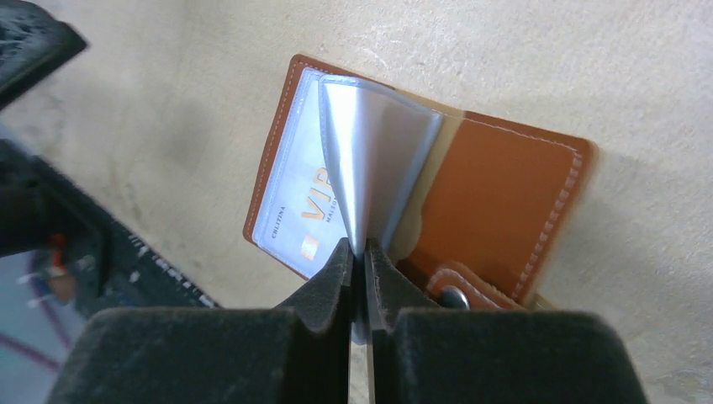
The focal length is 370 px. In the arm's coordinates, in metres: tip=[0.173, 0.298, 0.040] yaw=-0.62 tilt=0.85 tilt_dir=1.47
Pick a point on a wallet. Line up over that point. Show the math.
Wallet: pixel (504, 172)
Going straight down, the gripper lands at: (392, 229)
Offset right in the picture ≈ 0.051 m
Offset up in the picture ≈ 0.030 m
Picture right, in the arm's axes = (cos(yaw), sin(yaw)) = (cos(-0.62), sin(-0.62)) = (0.814, -0.581)
Picture up, in the arm's axes = (-sin(yaw), cos(yaw)) = (0.581, 0.814)
Move = offset right × picture right + offset up × picture up = 0.051 × (0.814, -0.581) + 0.030 × (0.581, 0.814) = (0.059, -0.005) m
Target = tip + move = (0.173, 0.298) + (0.059, -0.005) = (0.232, 0.293) m
Distance to move = √(0.059² + (-0.005)²) = 0.059 m
Lined up already (within 0.02 m)? 0.059 ≥ 0.02, so no
